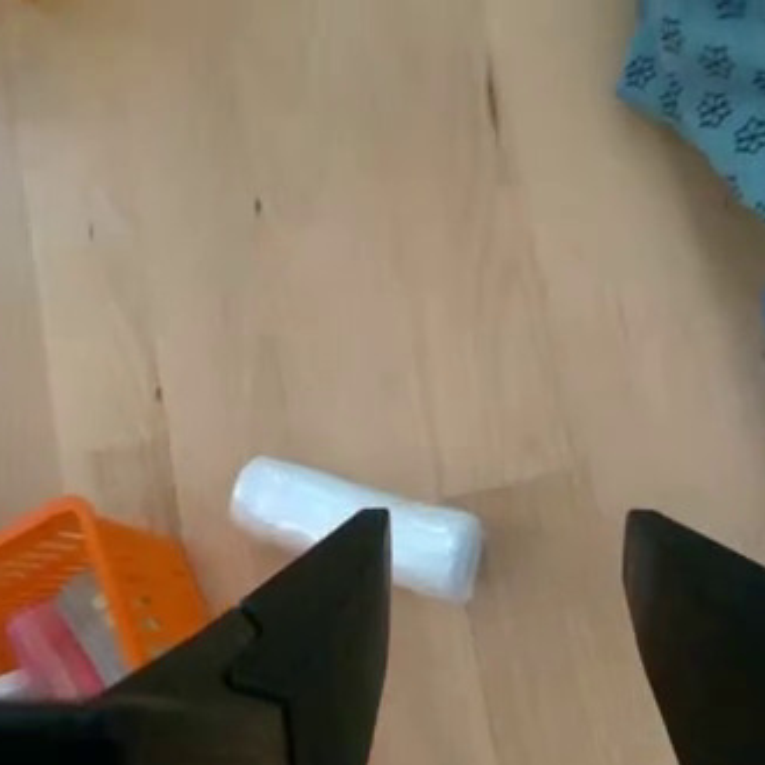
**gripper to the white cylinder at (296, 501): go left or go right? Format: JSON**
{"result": "left"}

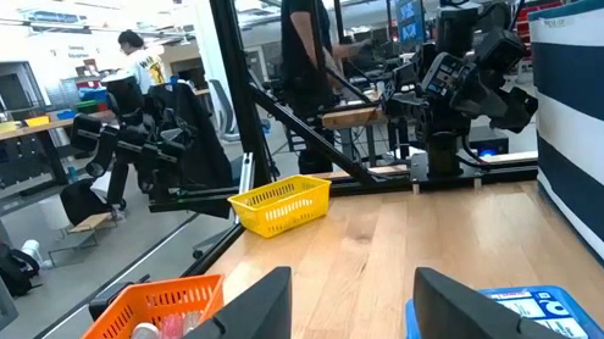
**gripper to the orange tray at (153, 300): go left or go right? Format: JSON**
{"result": "left"}

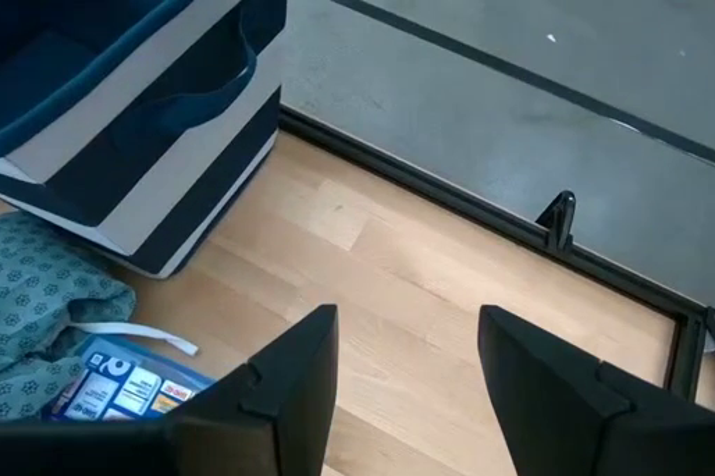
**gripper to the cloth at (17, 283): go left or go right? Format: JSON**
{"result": "left"}

